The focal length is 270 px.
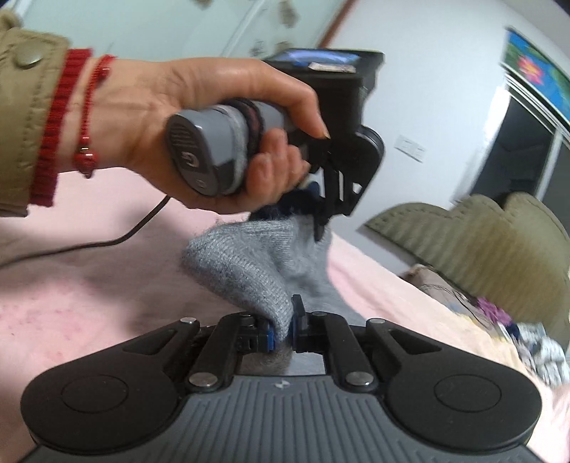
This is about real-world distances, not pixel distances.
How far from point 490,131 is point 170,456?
6.168ft

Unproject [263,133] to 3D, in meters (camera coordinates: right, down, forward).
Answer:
(-0.009, -0.055, 0.130)

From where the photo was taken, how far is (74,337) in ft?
0.421

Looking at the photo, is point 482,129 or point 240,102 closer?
point 240,102

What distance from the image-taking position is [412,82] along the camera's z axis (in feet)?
4.180

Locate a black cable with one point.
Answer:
(107,242)

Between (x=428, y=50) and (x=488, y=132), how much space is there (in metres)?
0.640

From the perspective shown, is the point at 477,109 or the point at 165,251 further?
the point at 477,109

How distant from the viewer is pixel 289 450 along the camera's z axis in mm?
37

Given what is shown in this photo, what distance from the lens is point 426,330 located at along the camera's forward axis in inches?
17.06

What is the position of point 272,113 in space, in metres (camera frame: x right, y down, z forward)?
(-0.005, -0.070, 0.136)

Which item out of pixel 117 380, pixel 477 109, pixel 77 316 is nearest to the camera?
pixel 117 380

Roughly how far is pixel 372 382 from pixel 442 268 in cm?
159.6

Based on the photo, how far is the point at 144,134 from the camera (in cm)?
11.0

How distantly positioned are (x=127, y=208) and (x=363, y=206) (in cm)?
137.0

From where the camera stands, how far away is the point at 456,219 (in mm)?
1291

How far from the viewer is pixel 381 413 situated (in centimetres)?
4.4

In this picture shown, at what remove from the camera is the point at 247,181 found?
5.31 inches
